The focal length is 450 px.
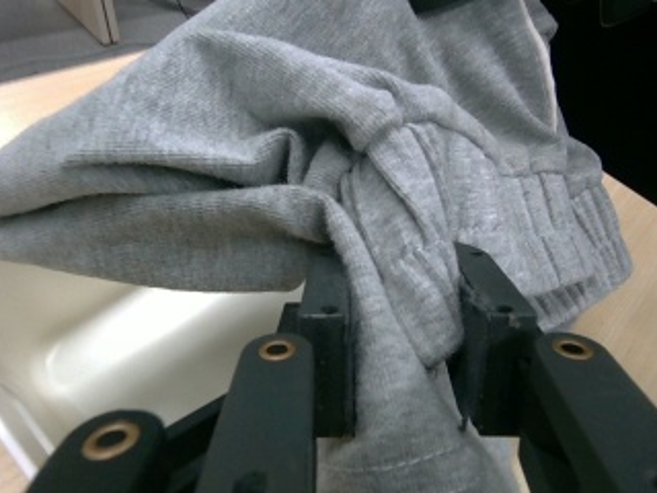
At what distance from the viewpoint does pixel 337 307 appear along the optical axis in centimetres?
8.0

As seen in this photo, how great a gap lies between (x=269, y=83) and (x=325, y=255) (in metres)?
0.045

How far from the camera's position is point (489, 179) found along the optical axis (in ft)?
0.440

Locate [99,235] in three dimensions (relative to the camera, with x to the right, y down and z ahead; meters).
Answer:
(-0.056, -0.003, 0.113)

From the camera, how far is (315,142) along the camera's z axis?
118 mm

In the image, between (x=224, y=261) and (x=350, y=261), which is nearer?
(x=350, y=261)

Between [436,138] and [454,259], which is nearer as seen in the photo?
[454,259]

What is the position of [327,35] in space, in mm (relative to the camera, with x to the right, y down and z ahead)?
(0, -71, 150)

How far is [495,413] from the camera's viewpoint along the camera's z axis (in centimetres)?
7.9

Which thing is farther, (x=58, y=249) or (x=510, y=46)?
(x=510, y=46)

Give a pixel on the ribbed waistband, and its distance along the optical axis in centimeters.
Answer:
(532, 220), 15.1 centimeters

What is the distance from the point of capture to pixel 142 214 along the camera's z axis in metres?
0.110

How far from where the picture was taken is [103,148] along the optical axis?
0.327ft

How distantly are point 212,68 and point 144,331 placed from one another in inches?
7.08

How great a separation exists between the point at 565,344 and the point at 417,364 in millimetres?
27

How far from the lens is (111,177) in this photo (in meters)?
0.104

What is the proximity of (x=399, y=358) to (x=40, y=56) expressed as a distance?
187.4cm

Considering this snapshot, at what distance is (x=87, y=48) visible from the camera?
1.622 metres
